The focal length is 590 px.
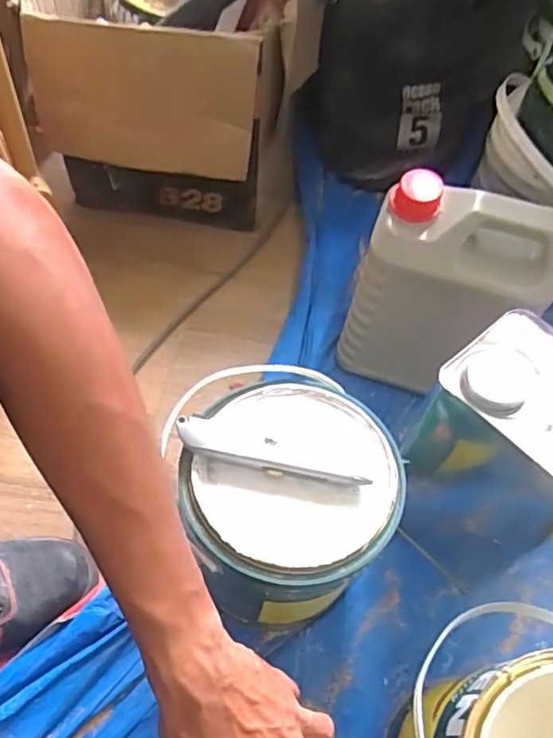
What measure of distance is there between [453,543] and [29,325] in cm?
52.4

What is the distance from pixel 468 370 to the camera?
0.479 m

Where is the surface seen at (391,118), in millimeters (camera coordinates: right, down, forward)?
(140, -305, 860)

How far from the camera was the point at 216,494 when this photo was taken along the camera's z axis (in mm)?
435

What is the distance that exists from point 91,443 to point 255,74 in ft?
1.713

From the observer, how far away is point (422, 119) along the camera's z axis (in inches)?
33.52

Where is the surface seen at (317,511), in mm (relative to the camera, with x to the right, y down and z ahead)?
(30, 108, 432)

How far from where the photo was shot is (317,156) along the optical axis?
0.908 m

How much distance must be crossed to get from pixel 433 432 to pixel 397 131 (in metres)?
0.466

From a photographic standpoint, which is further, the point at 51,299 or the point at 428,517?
the point at 428,517

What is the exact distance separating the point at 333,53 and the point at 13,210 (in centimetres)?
70.0

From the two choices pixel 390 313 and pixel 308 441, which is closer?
pixel 308 441

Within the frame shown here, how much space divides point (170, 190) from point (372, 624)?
59.5 cm

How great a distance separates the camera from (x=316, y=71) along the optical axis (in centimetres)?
85.9

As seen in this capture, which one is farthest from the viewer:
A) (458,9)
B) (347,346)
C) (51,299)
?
(458,9)

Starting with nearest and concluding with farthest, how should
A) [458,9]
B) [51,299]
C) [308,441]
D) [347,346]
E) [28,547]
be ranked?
[51,299] < [308,441] < [28,547] < [347,346] < [458,9]

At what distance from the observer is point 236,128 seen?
0.705 m

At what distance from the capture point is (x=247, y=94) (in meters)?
0.681

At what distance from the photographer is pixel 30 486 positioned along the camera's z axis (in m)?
0.633

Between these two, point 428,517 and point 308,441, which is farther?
point 428,517

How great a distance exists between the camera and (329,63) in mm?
855

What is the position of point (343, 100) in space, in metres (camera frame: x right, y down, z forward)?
(0.079, -0.335, 0.875)

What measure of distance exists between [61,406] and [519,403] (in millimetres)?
347
